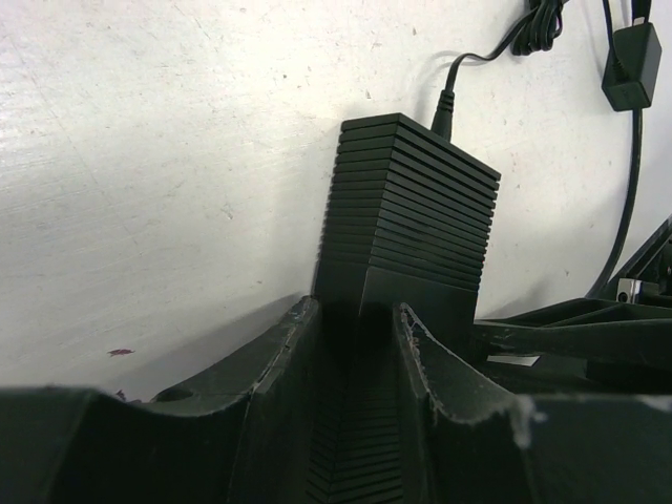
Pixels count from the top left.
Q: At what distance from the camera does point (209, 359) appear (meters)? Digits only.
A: 0.137
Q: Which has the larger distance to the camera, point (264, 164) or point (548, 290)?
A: point (548, 290)
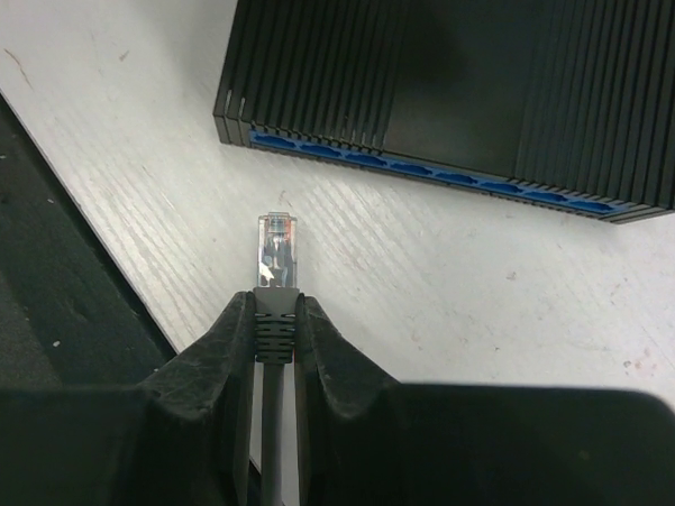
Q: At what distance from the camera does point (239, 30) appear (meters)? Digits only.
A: 0.138
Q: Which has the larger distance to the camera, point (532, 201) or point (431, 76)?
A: point (532, 201)
